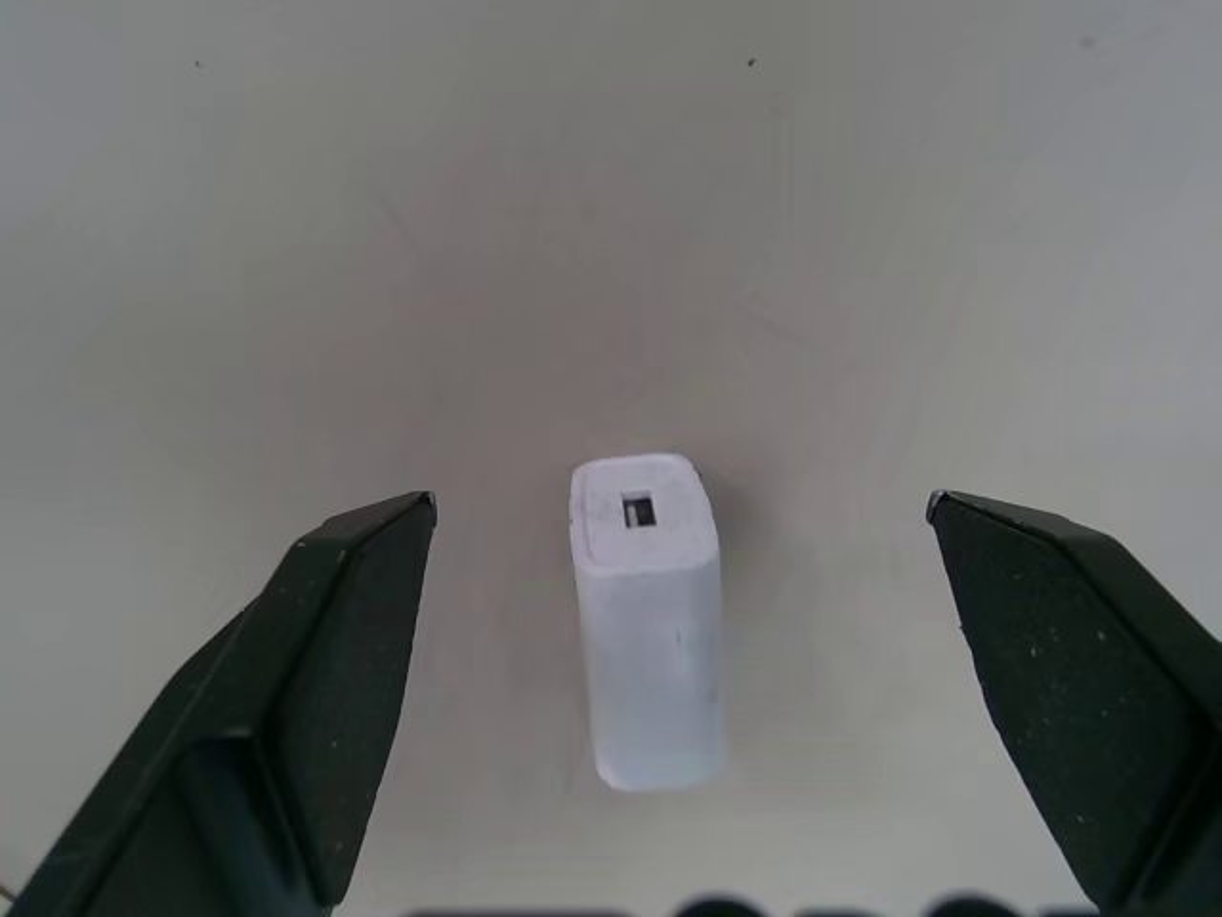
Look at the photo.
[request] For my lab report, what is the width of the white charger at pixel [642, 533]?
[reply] Approx. 21 mm
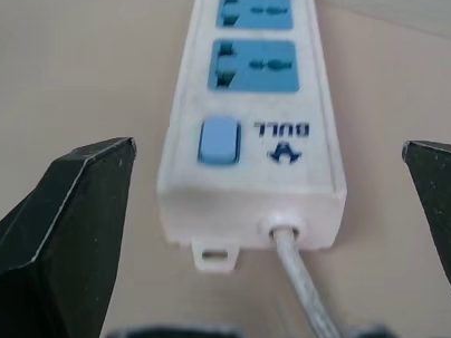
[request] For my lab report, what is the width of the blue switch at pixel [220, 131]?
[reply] Approx. 13 mm
